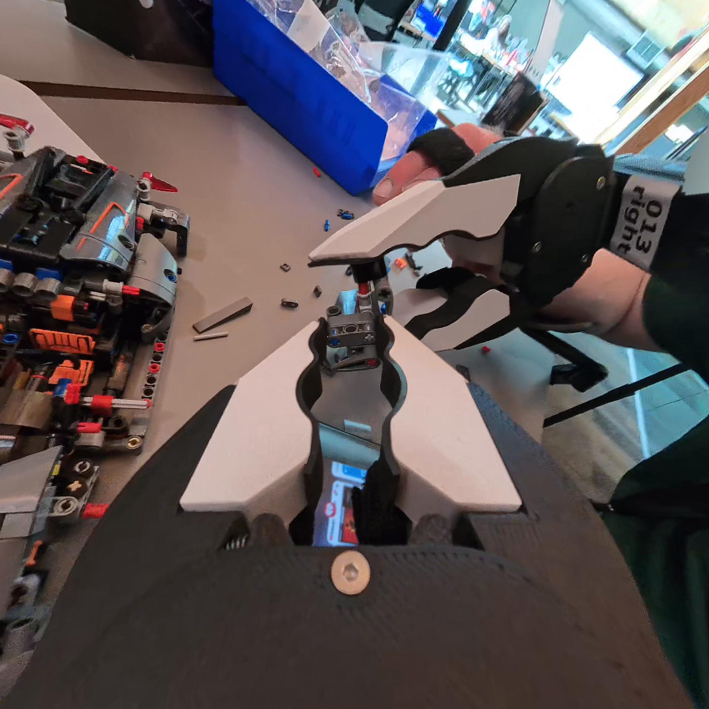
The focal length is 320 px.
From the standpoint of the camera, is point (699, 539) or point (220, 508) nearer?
point (220, 508)

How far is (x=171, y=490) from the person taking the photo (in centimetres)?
6.5

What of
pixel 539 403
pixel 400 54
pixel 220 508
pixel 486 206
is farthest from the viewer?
pixel 400 54

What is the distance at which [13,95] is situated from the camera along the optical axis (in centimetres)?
26.2

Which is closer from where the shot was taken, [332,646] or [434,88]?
[332,646]

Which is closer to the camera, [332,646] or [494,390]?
[332,646]

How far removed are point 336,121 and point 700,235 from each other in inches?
15.92

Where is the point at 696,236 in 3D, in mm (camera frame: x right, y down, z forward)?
(140, -48, 130)

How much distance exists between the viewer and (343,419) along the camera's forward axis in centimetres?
25.1

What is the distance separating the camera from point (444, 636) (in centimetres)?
4.3

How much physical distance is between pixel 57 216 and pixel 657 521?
45.5 centimetres

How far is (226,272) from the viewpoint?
0.27m

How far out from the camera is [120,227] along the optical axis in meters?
0.18

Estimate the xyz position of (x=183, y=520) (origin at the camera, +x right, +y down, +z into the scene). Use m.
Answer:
(-0.033, 0.032, 0.060)

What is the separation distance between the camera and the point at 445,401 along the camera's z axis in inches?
3.43

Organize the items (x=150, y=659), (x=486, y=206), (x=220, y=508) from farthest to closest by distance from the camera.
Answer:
1. (x=486, y=206)
2. (x=220, y=508)
3. (x=150, y=659)

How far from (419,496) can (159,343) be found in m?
0.20

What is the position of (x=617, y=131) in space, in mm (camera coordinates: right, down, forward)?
(3511, -2978, 4242)

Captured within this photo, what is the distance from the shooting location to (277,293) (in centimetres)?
29.0

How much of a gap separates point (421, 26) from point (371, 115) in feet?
11.61

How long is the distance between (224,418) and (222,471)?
0.65 inches

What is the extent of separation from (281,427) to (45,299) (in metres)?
0.15

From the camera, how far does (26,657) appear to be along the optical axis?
10.7cm
